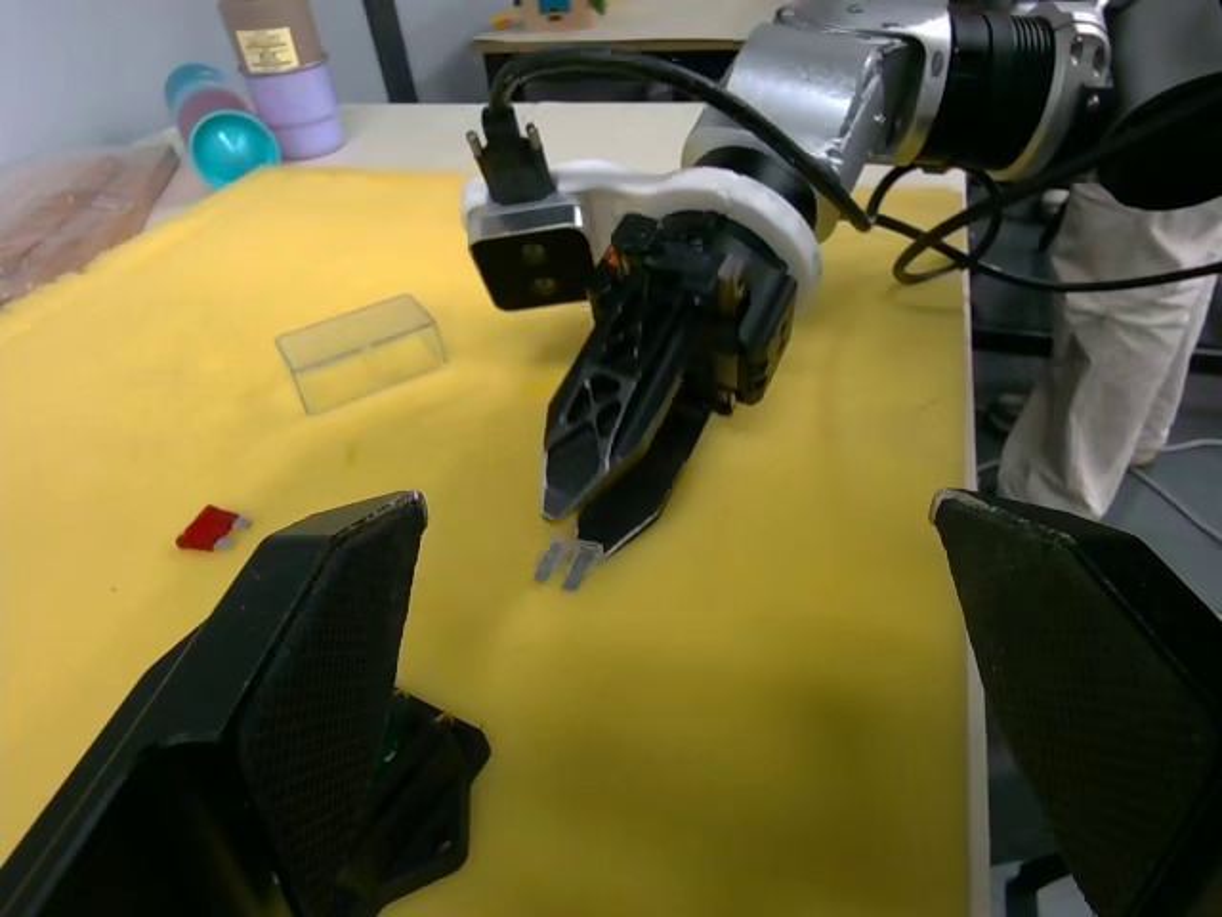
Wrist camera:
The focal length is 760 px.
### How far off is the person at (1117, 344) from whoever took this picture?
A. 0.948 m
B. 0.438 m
A. 0.948 m

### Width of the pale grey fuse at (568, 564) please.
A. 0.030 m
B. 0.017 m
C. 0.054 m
B. 0.017 m

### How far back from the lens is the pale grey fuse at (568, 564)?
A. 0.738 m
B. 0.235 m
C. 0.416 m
B. 0.235 m

